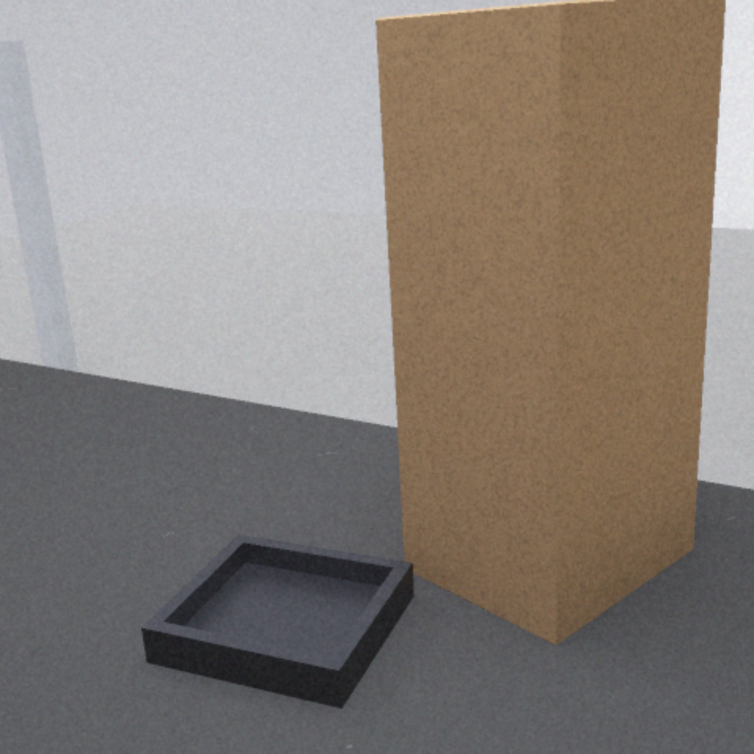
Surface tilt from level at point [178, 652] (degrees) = 90
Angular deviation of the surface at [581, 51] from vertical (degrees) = 0
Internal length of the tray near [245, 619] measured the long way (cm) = 7
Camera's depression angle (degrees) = 20
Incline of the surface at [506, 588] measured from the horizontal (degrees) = 90
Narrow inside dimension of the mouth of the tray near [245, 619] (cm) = 7
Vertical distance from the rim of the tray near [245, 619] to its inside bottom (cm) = 1
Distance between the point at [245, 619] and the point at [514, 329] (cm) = 16
